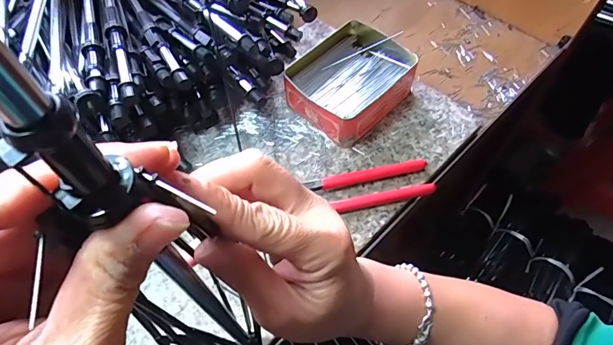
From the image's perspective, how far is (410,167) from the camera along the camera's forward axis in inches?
16.08

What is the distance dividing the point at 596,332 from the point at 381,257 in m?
0.83

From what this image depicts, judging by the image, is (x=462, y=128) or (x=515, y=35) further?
(x=515, y=35)

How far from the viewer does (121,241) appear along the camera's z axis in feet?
0.35

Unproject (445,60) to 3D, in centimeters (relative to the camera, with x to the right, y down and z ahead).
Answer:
(18.0, -14.4, 52.4)

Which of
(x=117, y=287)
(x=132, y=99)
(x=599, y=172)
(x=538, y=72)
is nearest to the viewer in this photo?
(x=117, y=287)

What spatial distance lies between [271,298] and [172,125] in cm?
31.9

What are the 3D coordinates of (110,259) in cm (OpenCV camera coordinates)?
(-5.3, 2.4, 11.0)

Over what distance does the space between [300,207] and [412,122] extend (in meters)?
0.29

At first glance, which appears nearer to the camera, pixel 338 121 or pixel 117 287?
pixel 117 287

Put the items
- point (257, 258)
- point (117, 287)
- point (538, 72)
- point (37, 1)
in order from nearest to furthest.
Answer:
point (117, 287) < point (257, 258) < point (37, 1) < point (538, 72)

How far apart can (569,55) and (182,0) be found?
945 millimetres

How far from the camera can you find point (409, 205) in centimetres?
40.3

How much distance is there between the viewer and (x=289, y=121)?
451mm

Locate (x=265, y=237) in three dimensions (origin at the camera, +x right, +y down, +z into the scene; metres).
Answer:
(-0.017, 0.027, 0.166)

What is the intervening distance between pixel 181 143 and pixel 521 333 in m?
0.36

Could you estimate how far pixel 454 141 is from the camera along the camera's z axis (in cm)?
43.0

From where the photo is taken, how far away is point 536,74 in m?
0.50

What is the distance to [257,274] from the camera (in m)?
0.18

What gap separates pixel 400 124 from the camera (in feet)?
1.45

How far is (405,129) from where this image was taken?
0.44 m

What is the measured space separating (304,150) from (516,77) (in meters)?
0.29

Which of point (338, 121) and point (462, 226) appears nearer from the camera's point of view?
point (338, 121)
